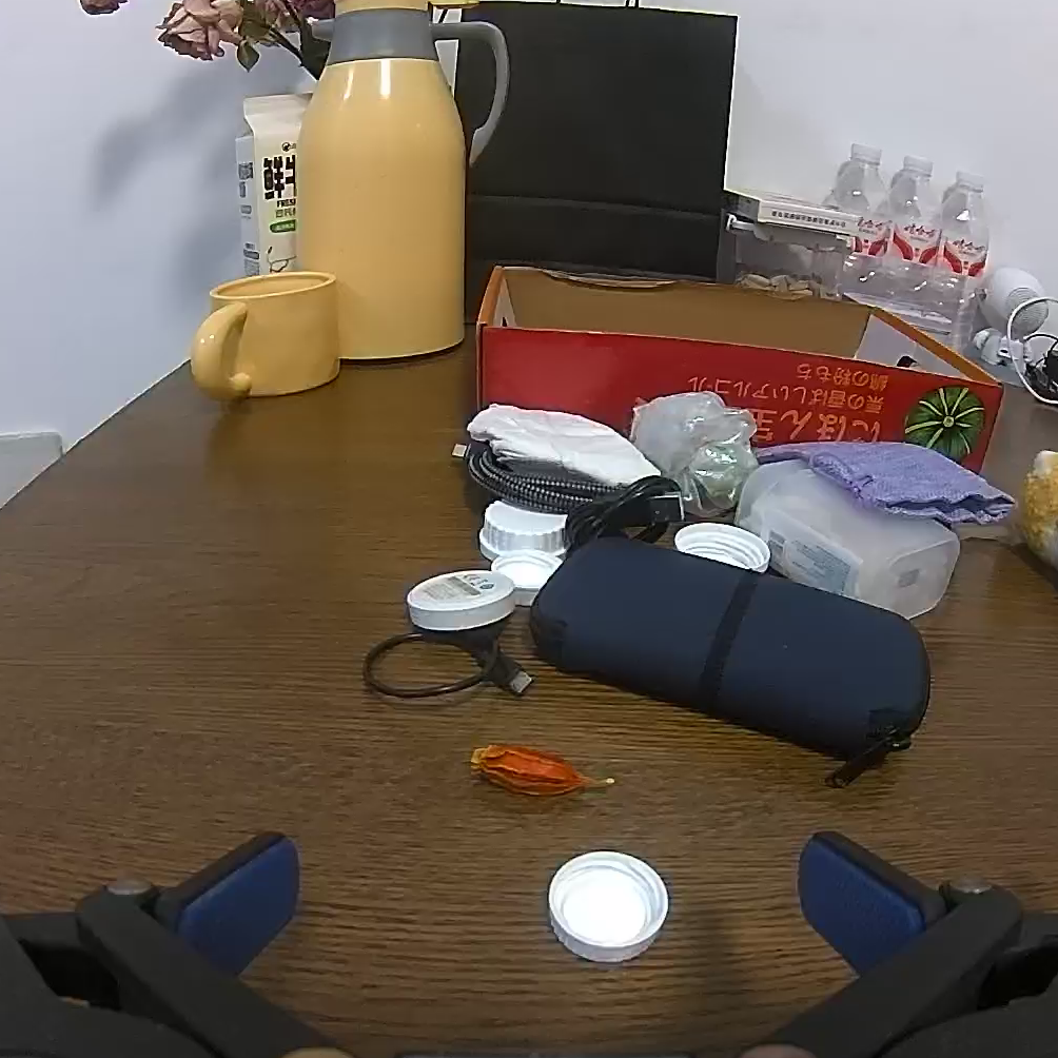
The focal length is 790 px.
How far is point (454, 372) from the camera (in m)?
0.564
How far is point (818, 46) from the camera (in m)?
0.609
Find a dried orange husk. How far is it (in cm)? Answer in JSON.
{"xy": [537, 770], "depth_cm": 22.5}
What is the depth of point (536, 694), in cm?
26.9
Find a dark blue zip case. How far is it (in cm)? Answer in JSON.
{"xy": [730, 654], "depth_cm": 25.2}
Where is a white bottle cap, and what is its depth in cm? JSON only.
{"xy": [609, 904], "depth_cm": 19.1}
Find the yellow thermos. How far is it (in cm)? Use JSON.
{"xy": [383, 175], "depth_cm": 50.3}
